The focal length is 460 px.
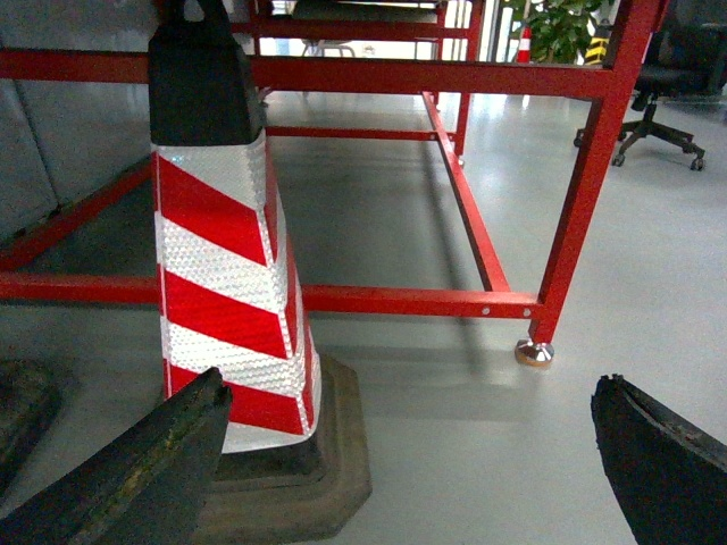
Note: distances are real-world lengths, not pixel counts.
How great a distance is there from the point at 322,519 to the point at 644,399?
0.618 m

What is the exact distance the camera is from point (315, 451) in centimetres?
64.8

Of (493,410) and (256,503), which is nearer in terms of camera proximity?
(256,503)

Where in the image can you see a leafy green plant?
(562,28)

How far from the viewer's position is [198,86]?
17.15 inches

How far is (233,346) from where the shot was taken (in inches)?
21.64

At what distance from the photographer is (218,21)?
42.5 centimetres

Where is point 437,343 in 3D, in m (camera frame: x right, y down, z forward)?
(0.139, 0.133, 0.971)

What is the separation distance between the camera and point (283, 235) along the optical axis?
1.840ft

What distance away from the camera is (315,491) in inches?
25.43

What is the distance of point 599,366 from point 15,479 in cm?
102.6

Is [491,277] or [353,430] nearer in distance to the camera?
[353,430]

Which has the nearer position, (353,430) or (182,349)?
(182,349)

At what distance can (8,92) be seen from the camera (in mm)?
1097

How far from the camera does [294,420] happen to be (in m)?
0.610

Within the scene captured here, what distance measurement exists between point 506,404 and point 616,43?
0.602 m

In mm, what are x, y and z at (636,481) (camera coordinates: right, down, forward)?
(51, 39, 87)

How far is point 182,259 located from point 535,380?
27.11 inches
